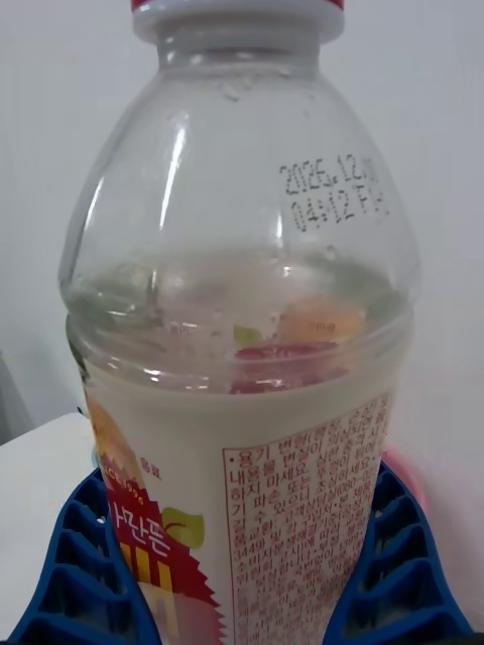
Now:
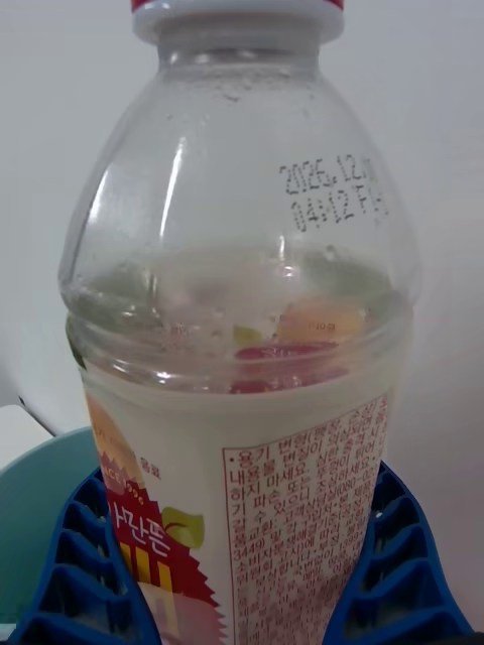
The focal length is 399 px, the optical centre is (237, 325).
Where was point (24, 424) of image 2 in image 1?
[84, 427]
